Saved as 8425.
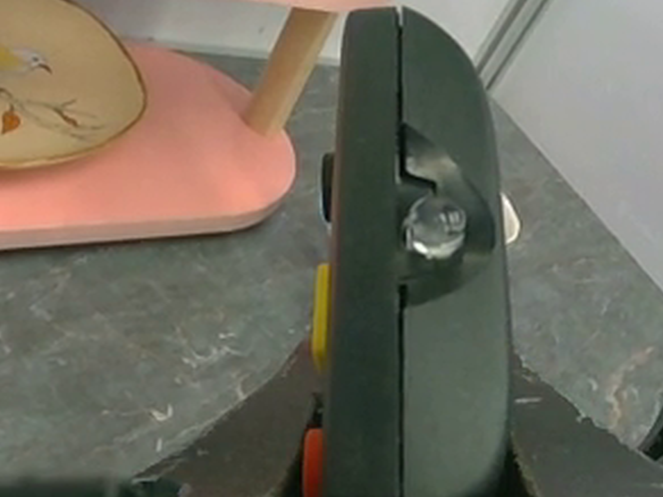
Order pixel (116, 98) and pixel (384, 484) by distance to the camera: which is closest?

pixel (384, 484)

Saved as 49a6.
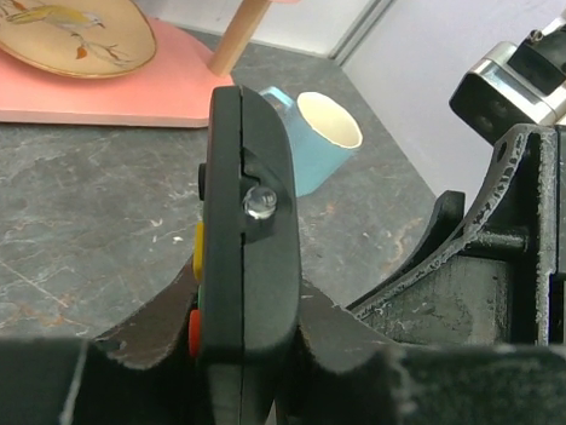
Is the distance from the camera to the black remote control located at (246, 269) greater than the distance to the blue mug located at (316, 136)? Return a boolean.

False

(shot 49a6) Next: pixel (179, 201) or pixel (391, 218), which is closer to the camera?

pixel (179, 201)

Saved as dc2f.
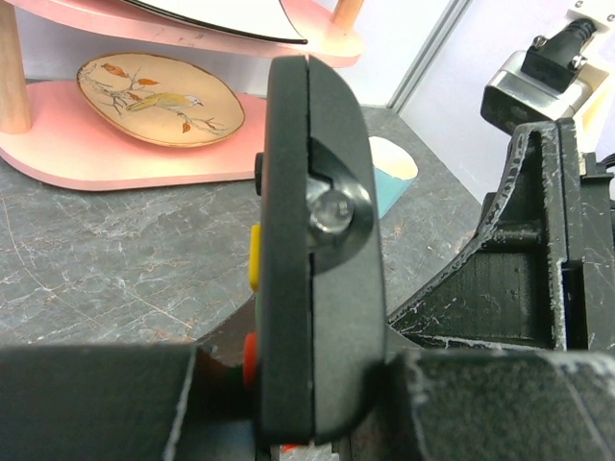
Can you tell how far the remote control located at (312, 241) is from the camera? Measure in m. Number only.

0.051

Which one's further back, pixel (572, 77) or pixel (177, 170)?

pixel (177, 170)

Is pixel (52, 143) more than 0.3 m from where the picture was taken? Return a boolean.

True

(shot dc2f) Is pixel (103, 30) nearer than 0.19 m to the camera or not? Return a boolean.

False

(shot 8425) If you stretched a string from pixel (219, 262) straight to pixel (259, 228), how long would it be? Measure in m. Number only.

0.052

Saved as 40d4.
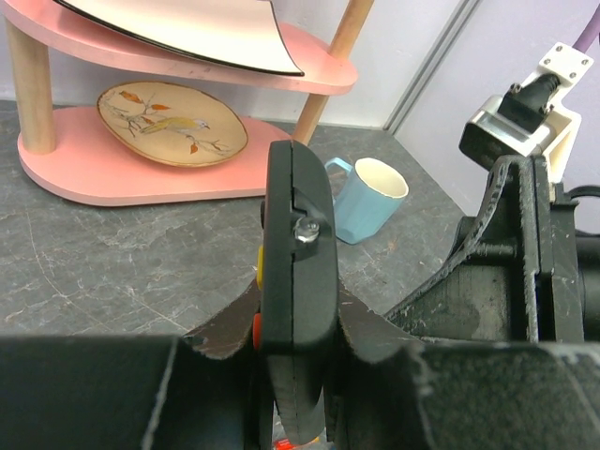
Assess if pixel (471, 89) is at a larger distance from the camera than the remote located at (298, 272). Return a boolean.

True

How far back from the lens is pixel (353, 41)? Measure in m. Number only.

0.508

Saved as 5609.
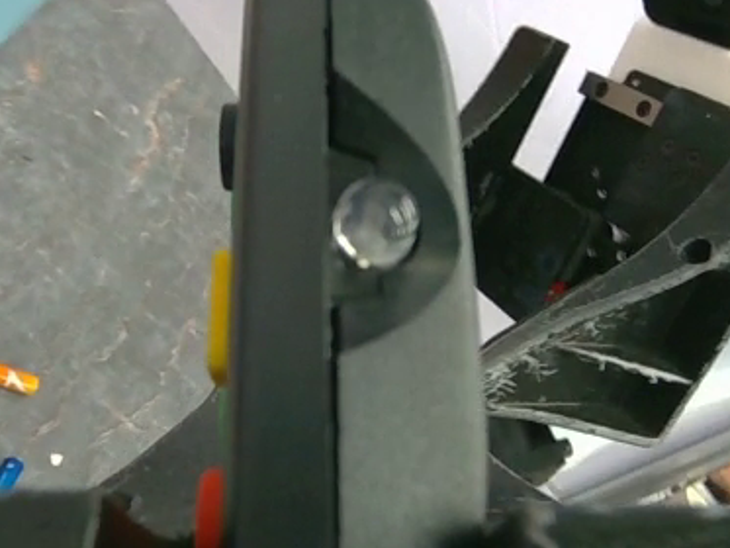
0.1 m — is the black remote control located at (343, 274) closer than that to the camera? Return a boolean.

True

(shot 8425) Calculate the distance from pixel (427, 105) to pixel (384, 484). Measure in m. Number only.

0.040

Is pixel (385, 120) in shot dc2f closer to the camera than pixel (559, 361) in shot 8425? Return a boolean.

False

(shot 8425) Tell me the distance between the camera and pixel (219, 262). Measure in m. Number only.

0.572

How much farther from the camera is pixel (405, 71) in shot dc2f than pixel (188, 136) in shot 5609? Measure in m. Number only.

0.193

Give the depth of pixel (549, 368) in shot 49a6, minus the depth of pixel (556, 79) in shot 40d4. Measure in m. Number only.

-0.156

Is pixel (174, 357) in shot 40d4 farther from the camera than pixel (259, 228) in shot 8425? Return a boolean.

False

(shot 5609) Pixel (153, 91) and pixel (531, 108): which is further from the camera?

pixel (153, 91)

